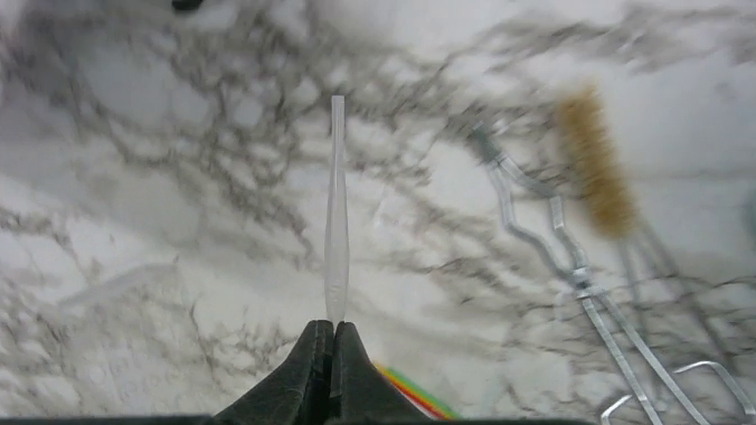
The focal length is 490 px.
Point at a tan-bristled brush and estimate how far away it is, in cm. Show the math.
Position in the image: (612, 206)
Opposite edges: (572, 93), (622, 238)
Apparent size = √((622 - 572)² + (238 - 93)²) = 153 px
Real size ≈ 9.4 cm
Depth = focal length × real size / apparent size = 490 × 9.4 / 153 = 30.1 cm
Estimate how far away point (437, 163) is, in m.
0.315
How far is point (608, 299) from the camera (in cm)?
29.7
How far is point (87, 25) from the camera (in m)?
0.363
